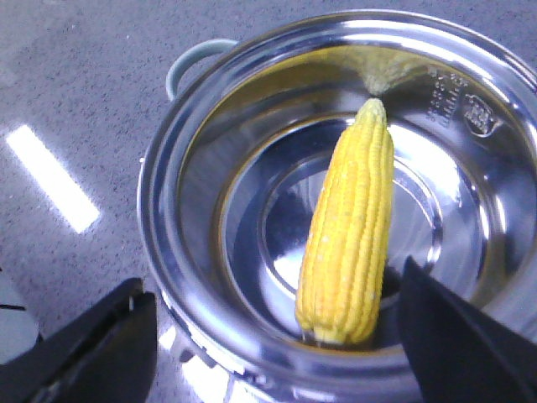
fingertip approach distance the corn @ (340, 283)	10.5cm
the corn offset from gripper (L/R)	right 3.9cm
